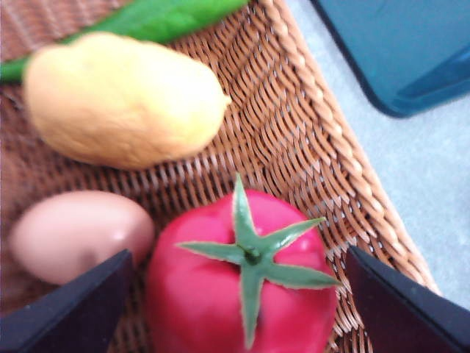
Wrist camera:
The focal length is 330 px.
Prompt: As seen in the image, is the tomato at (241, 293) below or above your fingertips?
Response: Below

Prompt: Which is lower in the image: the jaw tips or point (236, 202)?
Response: The jaw tips

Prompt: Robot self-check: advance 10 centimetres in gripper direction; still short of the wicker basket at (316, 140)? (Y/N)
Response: N

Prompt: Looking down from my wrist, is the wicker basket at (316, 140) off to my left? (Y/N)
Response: N

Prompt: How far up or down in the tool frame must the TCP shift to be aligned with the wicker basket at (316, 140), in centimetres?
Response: Up by 2.8 centimetres

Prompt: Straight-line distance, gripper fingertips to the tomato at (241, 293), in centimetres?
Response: Roughly 1.4 centimetres

